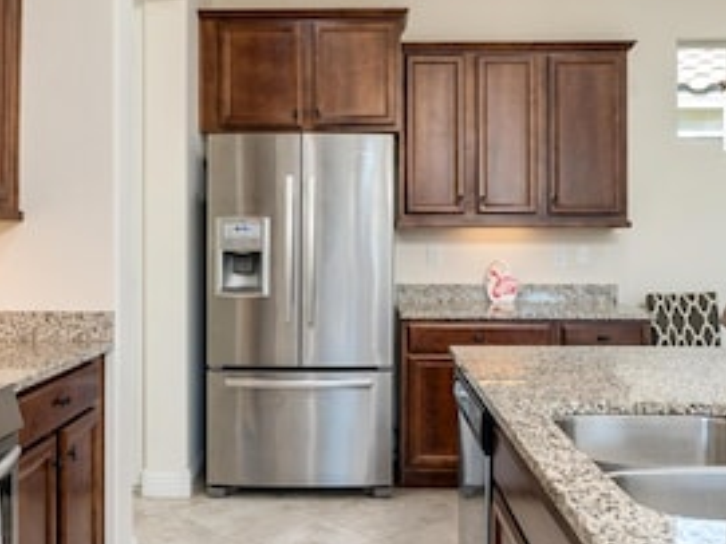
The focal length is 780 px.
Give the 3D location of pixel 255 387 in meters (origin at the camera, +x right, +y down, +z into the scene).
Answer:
(-0.53, 0.57, 3.91)

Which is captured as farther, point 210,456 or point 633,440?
point 210,456

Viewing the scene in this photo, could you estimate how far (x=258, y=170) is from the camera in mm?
3874

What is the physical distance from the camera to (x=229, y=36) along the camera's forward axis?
4.03 meters

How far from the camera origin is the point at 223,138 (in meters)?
3.87

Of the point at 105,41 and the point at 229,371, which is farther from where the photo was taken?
the point at 229,371

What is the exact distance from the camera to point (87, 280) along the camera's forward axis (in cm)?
287

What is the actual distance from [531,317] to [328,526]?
4.75ft

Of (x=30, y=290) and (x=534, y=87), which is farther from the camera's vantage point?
(x=534, y=87)

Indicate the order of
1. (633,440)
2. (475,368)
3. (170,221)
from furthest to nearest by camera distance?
1. (170,221)
2. (475,368)
3. (633,440)

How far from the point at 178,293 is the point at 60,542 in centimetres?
160

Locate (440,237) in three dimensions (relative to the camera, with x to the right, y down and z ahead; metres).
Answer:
(0.46, -0.21, 4.61)

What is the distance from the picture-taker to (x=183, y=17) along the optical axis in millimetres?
3849

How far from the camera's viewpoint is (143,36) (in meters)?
3.90

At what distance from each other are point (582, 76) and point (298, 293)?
199 cm

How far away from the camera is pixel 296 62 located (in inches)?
158

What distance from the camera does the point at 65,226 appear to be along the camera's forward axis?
2870 millimetres

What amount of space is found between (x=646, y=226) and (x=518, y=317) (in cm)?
120

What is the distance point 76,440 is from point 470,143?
2633mm

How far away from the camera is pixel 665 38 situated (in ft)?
15.2

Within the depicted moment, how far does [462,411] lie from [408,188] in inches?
86.2

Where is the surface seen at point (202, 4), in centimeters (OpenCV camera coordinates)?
(-90, -151, 429)

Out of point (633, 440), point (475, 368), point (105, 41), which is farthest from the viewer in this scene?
point (105, 41)
